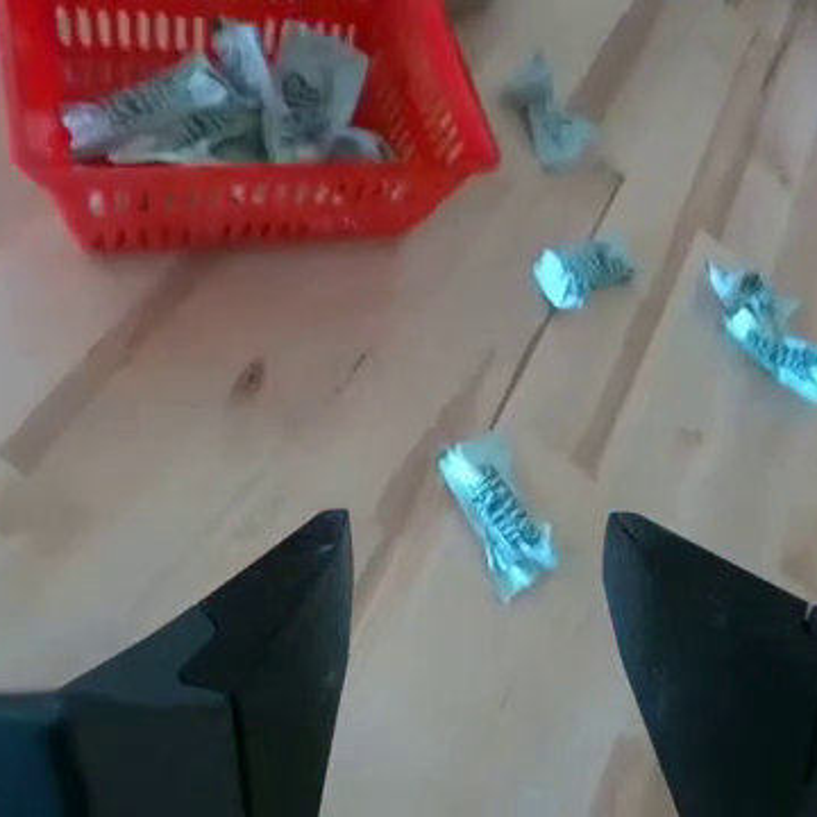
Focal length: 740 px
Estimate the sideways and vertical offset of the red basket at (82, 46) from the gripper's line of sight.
left by 13.7 centimeters, then up by 9.3 centimeters

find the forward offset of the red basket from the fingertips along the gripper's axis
21.1 centimeters

